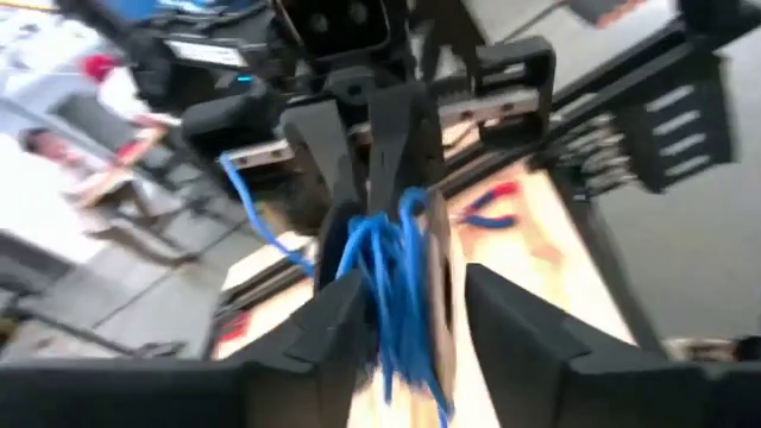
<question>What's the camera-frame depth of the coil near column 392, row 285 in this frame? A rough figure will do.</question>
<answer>105 mm</answer>
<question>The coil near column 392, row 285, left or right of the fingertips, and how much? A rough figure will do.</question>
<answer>8 mm left</answer>
